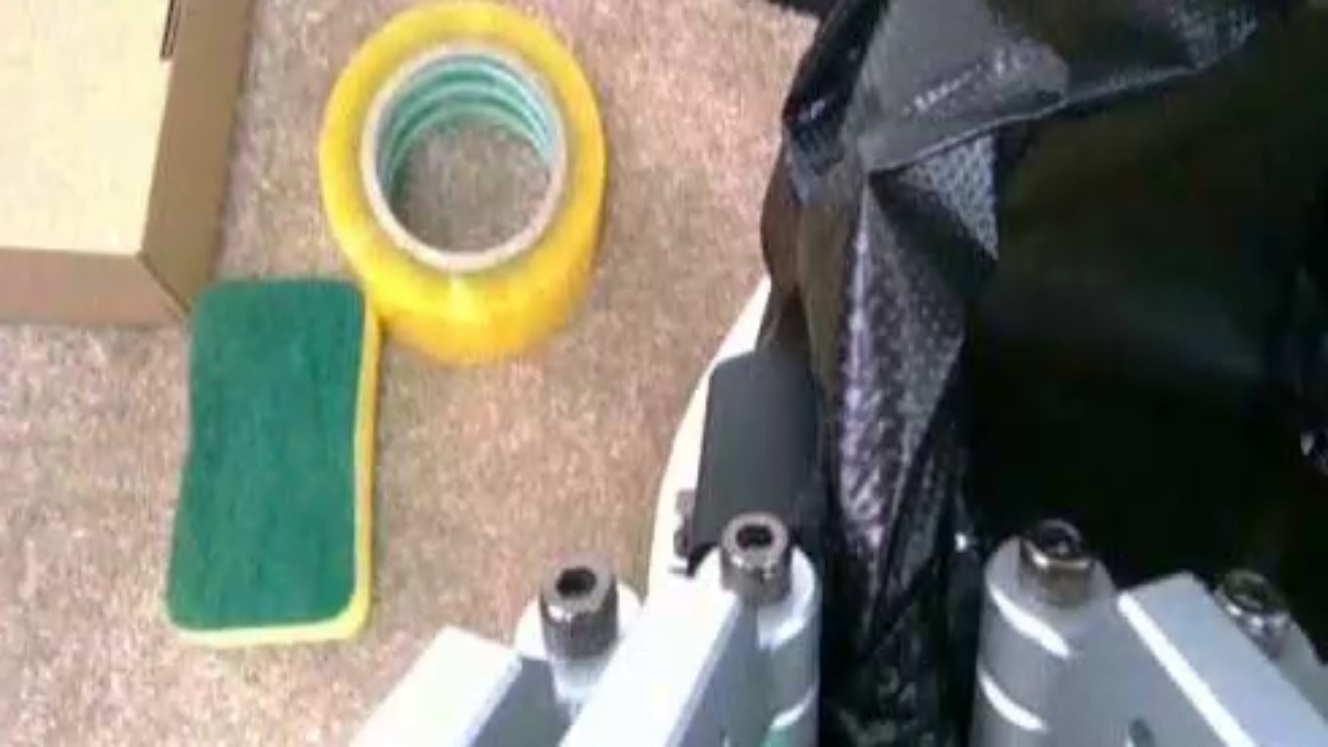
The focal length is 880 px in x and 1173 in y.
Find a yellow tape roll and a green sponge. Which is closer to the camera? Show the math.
Yellow tape roll: at (447, 63), depth ≈ 40.5 cm
Green sponge: at (274, 518), depth ≈ 33.9 cm
Depths: 33.9 < 40.5
Closer to the camera: green sponge
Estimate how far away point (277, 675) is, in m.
0.345
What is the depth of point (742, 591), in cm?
8.8
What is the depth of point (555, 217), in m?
0.394
